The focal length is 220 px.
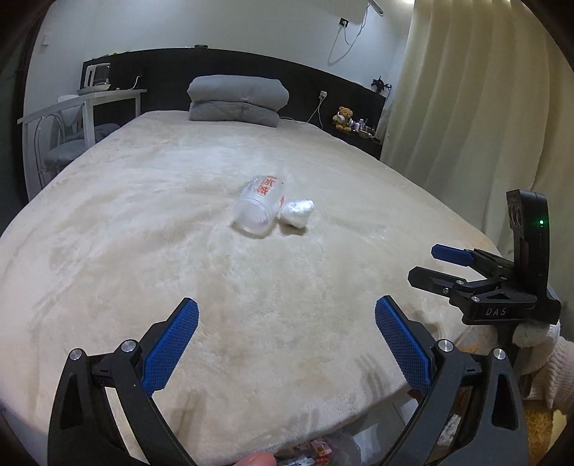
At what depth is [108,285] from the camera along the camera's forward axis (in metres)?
0.173

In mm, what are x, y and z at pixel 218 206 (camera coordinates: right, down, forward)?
(-120, -56, 365)

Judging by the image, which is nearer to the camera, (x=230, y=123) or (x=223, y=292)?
(x=223, y=292)

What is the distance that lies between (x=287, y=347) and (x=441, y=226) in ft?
1.955

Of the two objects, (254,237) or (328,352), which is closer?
(328,352)

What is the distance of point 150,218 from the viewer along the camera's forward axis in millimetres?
288

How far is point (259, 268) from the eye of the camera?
0.905 ft

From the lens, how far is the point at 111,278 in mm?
181

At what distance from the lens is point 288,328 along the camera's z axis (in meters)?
0.223

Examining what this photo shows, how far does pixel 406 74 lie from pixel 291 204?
7.120 feet

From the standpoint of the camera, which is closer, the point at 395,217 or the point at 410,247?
the point at 410,247

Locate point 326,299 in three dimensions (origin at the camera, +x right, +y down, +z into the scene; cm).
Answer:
(4.7, 7.3, 26.0)

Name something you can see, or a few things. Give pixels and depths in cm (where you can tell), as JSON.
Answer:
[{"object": "plush cream bedspread", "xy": [179, 222], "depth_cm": 29.9}, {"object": "clear ribbed plastic cup", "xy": [260, 204]}, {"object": "crumpled white wad", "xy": [297, 212], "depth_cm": 35.0}]

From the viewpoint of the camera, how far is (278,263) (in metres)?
0.292

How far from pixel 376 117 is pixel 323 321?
254.0 cm

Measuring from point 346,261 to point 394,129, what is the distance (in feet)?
6.693

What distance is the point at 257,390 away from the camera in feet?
0.555

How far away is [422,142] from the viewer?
1514 mm
